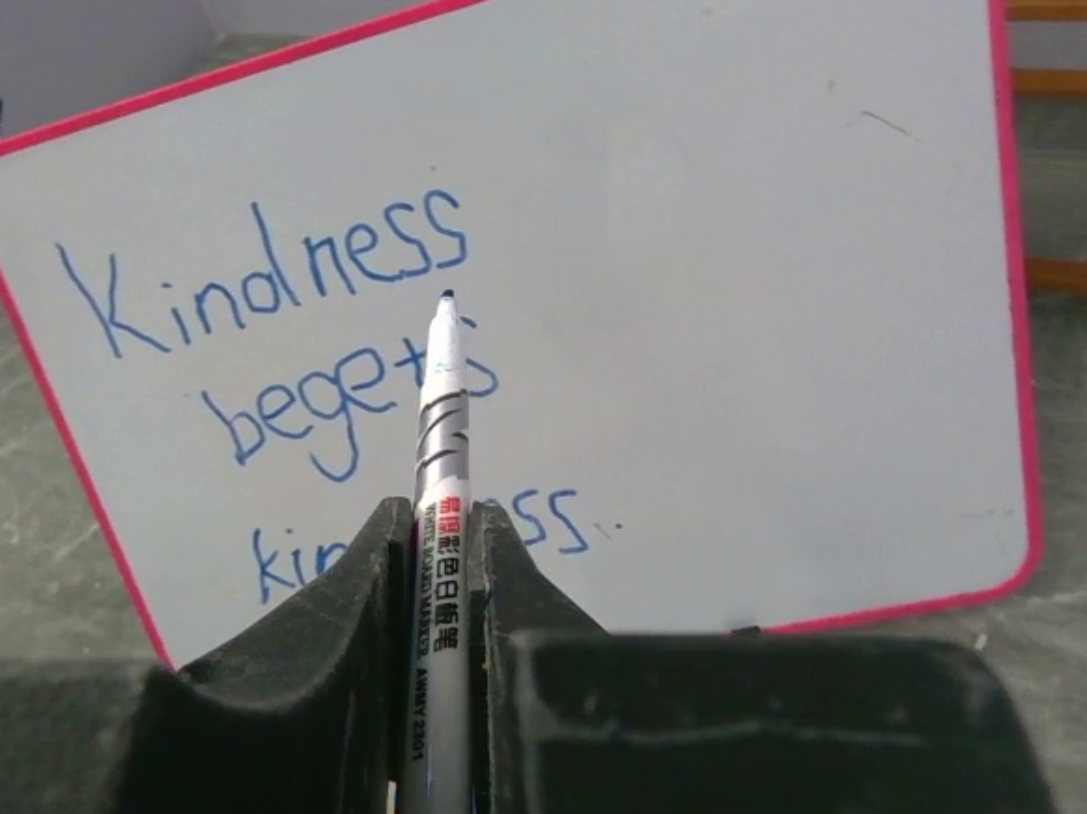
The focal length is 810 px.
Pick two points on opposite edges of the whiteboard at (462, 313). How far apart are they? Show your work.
Physical size ≈ 42.1 cm
Edge pixels: (22, 338), (1019, 283)
Apparent size = √((1019 - 22)² + (338 - 283)²) = 999 px
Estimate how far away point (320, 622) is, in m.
0.09
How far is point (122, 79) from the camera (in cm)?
86.3
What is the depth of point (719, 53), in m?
0.30
